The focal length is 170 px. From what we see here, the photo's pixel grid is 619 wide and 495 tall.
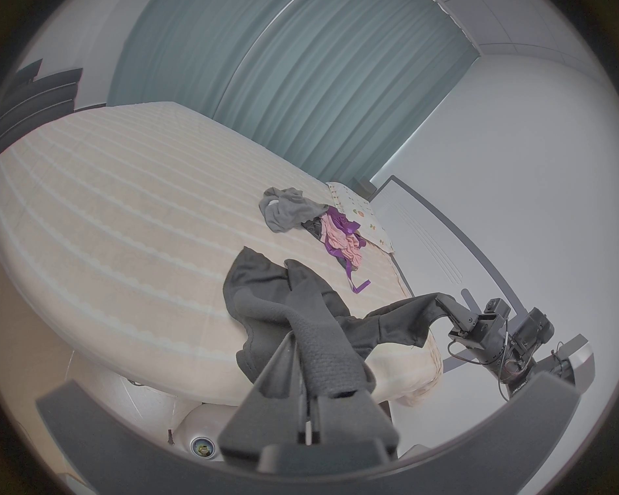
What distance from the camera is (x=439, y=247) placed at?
81.3cm

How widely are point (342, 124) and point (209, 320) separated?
1761 millimetres

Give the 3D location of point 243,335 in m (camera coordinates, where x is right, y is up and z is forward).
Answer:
(-0.120, -0.161, 0.274)

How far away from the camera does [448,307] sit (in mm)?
179

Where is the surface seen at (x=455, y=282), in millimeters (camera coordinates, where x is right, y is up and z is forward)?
(721, -174, 664)

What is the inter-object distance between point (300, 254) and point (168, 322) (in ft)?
1.317

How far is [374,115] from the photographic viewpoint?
1.304m

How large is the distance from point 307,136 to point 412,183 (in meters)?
1.033

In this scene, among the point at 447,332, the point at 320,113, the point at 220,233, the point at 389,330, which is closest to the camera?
the point at 389,330

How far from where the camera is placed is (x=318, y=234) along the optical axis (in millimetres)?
687

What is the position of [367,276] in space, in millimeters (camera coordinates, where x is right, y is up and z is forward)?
(252, -125, 717)

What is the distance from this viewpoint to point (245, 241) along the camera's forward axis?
43.2 cm

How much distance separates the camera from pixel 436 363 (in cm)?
55.3

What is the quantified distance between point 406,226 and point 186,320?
49.36 inches

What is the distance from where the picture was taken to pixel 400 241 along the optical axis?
108.1cm

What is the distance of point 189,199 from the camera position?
39.7 centimetres

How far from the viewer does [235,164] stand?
0.697 meters

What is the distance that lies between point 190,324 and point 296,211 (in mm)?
430

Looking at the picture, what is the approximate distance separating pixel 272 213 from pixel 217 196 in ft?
0.601

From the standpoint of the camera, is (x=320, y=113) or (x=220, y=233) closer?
(x=220, y=233)

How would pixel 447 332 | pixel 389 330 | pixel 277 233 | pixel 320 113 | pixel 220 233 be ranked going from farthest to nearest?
pixel 320 113
pixel 447 332
pixel 277 233
pixel 220 233
pixel 389 330

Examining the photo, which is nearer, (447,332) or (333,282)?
(333,282)

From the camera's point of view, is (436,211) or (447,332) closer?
(447,332)
